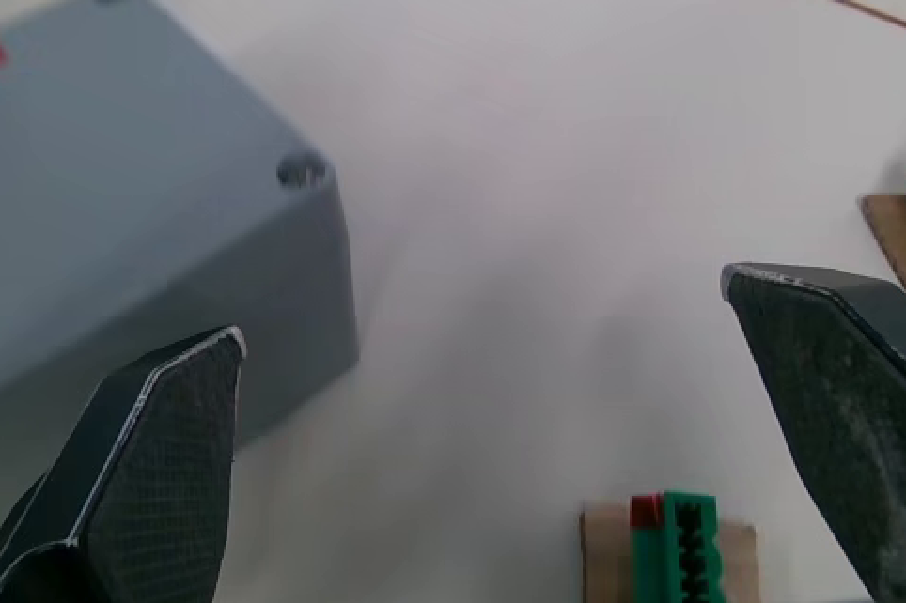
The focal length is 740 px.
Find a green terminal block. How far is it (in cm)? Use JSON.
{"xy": [673, 525], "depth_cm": 12.6}
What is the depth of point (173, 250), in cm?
9.6
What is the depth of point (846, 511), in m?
0.076
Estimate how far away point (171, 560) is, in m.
0.075
